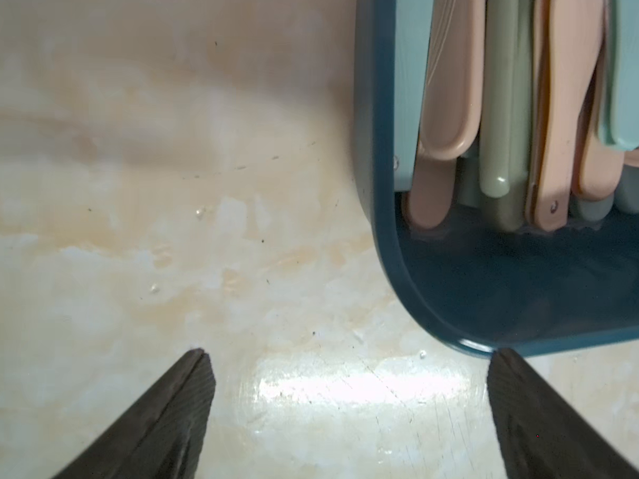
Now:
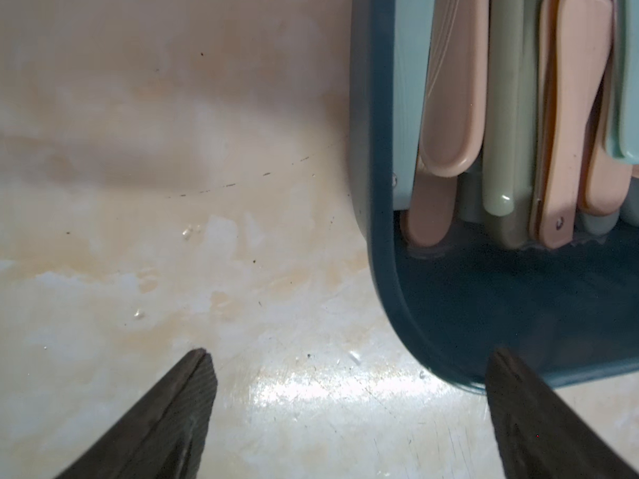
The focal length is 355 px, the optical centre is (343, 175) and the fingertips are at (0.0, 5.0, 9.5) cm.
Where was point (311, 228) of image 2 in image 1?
[317, 210]
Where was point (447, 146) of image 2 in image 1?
[446, 130]
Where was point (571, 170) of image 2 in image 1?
[565, 156]
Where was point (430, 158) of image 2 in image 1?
[430, 142]
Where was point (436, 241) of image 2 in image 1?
[436, 223]
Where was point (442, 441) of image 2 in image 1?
[442, 421]
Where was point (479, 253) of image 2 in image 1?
[477, 237]
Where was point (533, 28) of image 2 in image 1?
[527, 20]
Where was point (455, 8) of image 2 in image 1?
[454, 0]
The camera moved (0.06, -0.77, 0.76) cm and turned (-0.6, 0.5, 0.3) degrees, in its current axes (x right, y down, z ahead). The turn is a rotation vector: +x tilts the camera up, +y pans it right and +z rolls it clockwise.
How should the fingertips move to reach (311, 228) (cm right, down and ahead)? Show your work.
Same point in image 1: (317, 210)
Lens distortion: small
With the camera's turn undone = (317, 210) rotated by (0.6, -0.5, -0.3) degrees = (314, 206)
Disparity in y = 206 - 228 = -22 px
Pixels from centre = 206 - 175 = 31 px
Depth = (focal length * move down - pixels from centre * move ahead) / disparity = (355 * (-0.77) - 31 * 0.76) / (-22) = (-273.35 - 23.56) / (-22) = -296.91 / (-22) = 13.5 cm
Right of the camera = (x - centre x) * depth / focal length = (311 - 343) * 13.5 / 355 = -1.2 cm
Down from the camera = (y - centre y) * depth / focal length = (228 - 175) * 13.5 / 355 = 2.0 cm
Offset = (right, down, depth) - fingertips = (-1.2, 2.0, 13.5) - (0.0, 5.0, 9.5) = (-1.2, -3.0, 4.0) cm
Between the fingers? no
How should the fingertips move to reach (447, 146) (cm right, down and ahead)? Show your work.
Same point in image 1: (446, 130)
Lens distortion: small
With the camera's turn undone = (446, 130) rotated by (0.6, -0.5, -0.3) degrees = (443, 126)
Disparity in y = 126 - 146 = -20 px
Pixels from centre = 126 - 175 = -49 px
Depth = (focal length * move down - pixels from centre * move ahead) / disparity = (355 * (-0.77) - (-49) * 0.76) / (-20) = (-273.35 - (-37.24)) / (-20) = -236.11 / (-20) = 11.8 cm
Right of the camera = (x - centre x) * depth / focal length = (447 - 343) * 11.8 / 355 = 3.5 cm
Down from the camera = (y - centre y) * depth / focal length = (146 - 175) * 11.8 / 355 = -1.0 cm
Offset = (right, down, depth) - fingertips = (3.5, -1.0, 11.8) - (0.0, 5.0, 9.5) = (3.5, -6.0, 2.3) cm
Between the fingers? no
